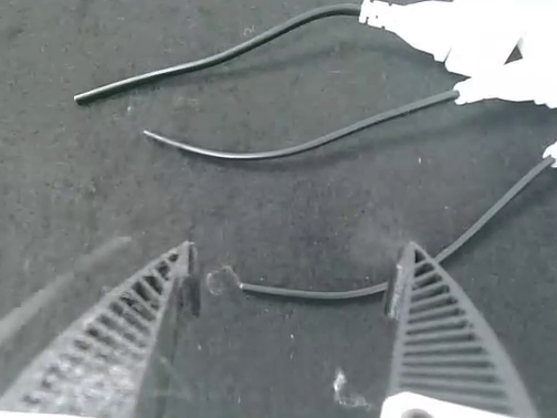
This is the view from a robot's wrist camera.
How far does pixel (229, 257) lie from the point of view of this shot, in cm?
18.7 cm
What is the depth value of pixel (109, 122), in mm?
210 mm
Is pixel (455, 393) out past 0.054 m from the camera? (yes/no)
yes
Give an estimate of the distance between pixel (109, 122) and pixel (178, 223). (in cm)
5.7 cm
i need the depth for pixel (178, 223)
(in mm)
192 mm
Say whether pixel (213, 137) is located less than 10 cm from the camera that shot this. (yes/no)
no
